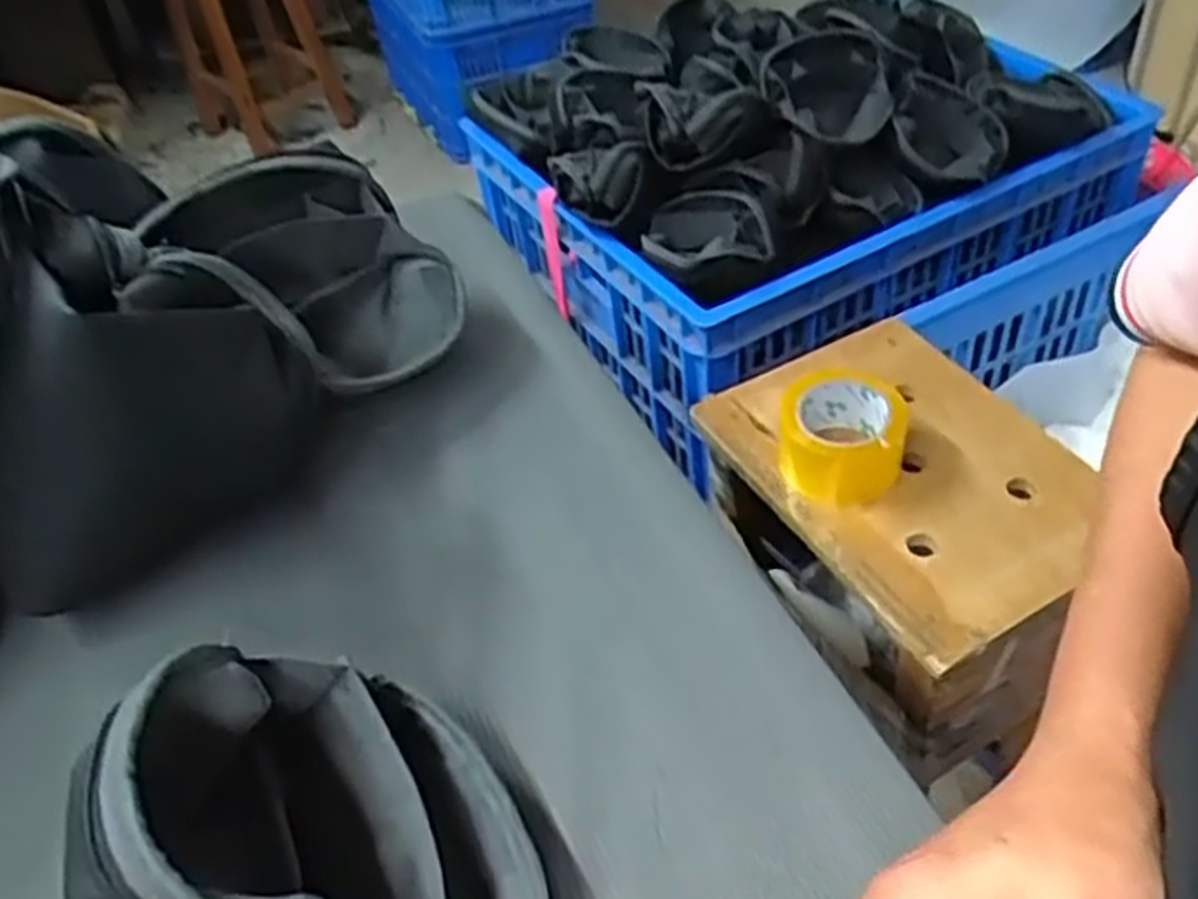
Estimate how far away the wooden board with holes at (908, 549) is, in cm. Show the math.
Opposite edges: (796, 359), (1041, 611)
Actual span ≈ 30.0 cm
Span in pixels = sqrt((1041 - 796)^2 + (611 - 359)^2) = 351 px
Focal length ≈ 1030 px
Distance = focal length * actual span / span in pixels = 1030 * 30.0 / 351 = 88.0 cm
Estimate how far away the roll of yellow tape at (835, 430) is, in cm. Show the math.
Opposite edges: (843, 370), (843, 507)
Actual span ≈ 11.5 cm
Span in pixels = 507 - 370 = 137 px
Distance = focal length * actual span / span in pixels = 1030 * 11.5 / 137 = 86.5 cm
